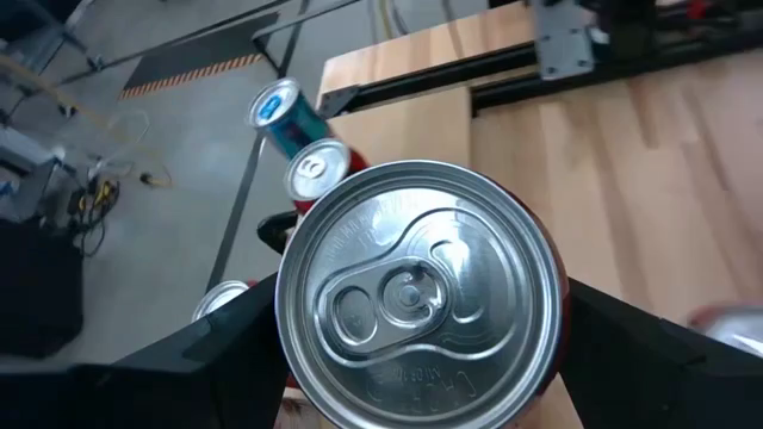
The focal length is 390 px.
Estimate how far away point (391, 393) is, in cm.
7.3
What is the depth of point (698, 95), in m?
0.372
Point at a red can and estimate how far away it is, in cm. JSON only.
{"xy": [327, 161], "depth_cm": 28.5}
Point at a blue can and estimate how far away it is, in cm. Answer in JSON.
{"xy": [284, 117], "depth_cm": 32.0}
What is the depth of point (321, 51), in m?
2.256
